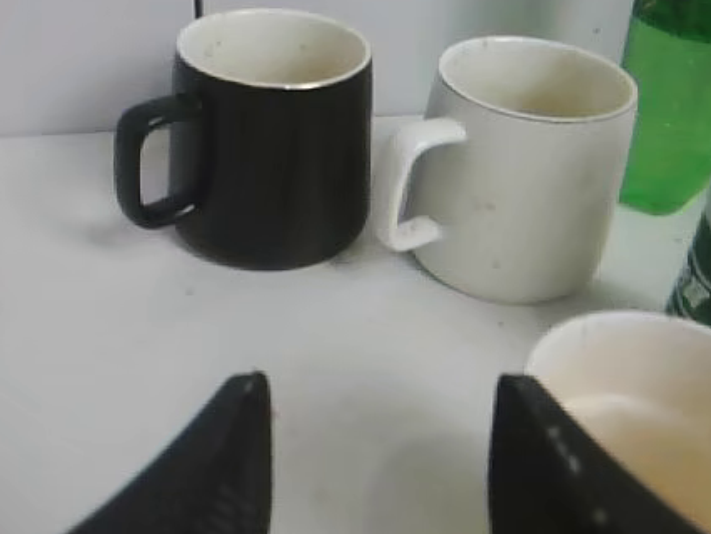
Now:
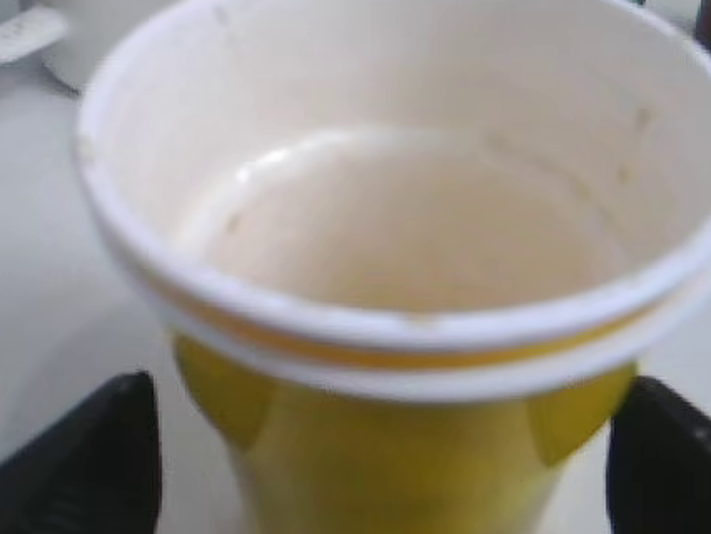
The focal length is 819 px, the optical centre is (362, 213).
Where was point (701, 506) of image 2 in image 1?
on the gripper
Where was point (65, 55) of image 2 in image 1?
[430, 249]
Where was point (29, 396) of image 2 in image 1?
[384, 475]
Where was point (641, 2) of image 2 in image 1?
out of view
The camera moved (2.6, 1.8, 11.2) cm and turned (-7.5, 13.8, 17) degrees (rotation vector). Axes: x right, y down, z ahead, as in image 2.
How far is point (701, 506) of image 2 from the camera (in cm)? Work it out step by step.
Same point in image 1: it moves with the camera, so can't triangulate
Depth ~ 9.0 cm
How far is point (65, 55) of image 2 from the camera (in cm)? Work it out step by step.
Same point in image 1: (430, 249)
Lens distortion: small
Corrected for the turn = (430, 249) rotated by (7.5, -13.8, -17) degrees = (226, 150)
Disparity in x = 226 - 65 = 161 px
Pixels from centre = 226 - 362 = -136 px
Depth = (focal length * move right - pixels from centre * move ahead) / disparity = (819 * 2.6 - (-136) * 11.2) / 161 = (2129.4 - (-1523.2)) / 161 = 3652.6 / 161 = 22.7 cm
